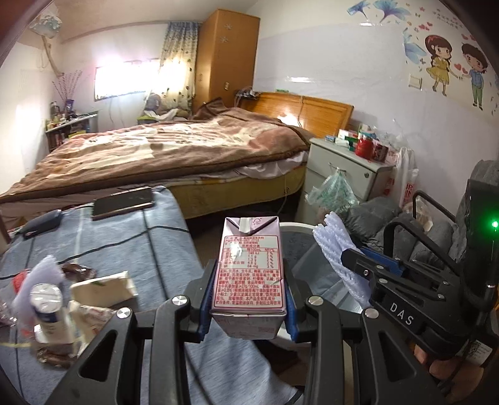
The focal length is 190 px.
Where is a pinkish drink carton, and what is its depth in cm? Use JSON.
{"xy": [248, 307], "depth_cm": 8.0}
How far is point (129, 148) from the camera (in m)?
0.95
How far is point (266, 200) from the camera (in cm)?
100.4
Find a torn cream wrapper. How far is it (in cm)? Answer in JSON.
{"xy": [109, 290], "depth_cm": 17.3}
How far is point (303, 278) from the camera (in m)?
0.41
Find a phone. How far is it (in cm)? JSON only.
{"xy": [125, 201], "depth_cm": 37.9}
